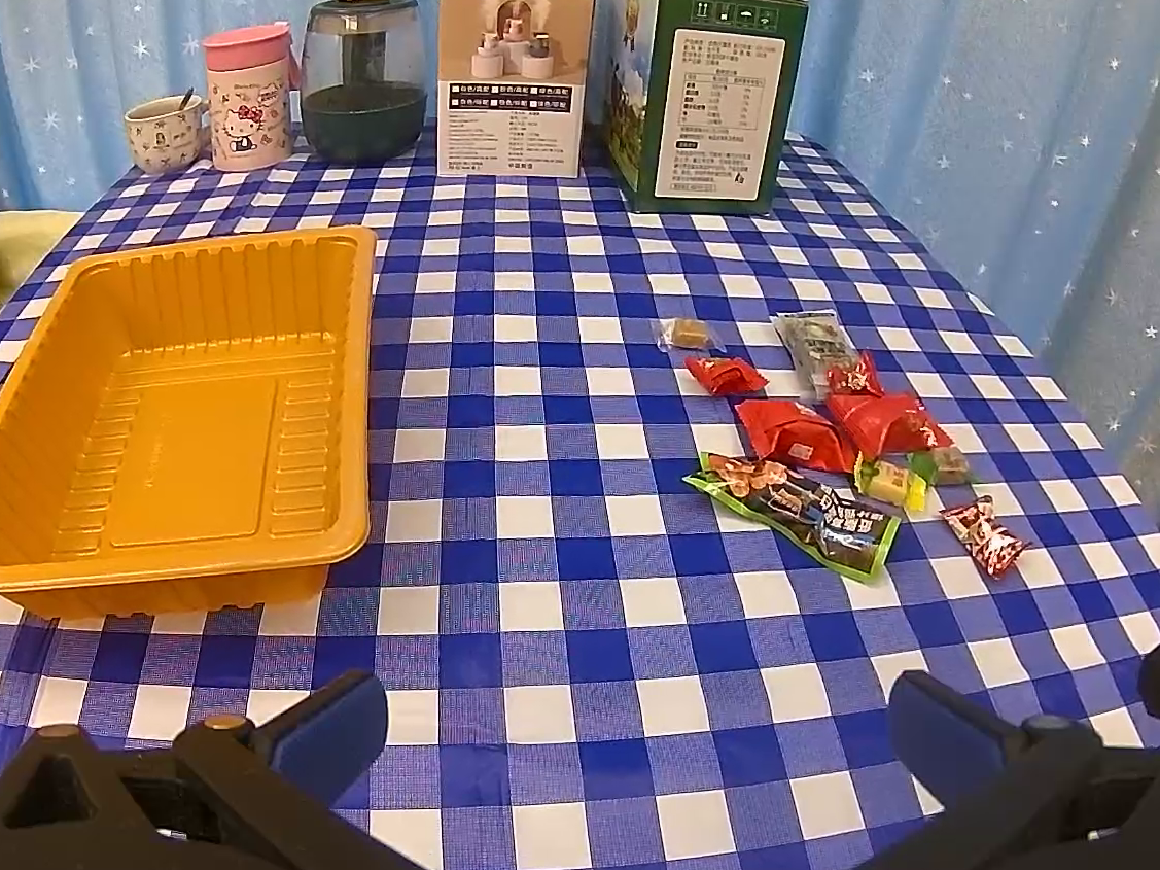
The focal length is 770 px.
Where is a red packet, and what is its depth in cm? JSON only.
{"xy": [782, 430], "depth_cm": 41.7}
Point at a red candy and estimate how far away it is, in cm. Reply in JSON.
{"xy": [719, 375], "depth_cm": 45.7}
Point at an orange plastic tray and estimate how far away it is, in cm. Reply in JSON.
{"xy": [171, 449], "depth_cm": 37.8}
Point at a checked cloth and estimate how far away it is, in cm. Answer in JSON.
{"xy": [628, 686], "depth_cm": 32.1}
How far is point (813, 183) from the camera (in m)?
0.73
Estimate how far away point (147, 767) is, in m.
0.08
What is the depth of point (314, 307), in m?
0.46
